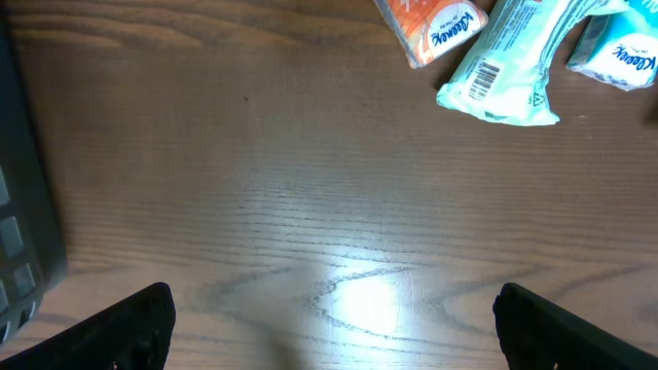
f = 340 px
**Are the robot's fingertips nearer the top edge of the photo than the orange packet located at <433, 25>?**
No

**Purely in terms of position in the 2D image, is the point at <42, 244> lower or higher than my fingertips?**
Higher

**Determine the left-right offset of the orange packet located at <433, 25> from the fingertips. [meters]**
Right 0.065 meters

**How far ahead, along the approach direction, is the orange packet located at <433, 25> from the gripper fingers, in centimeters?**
16.3 centimeters

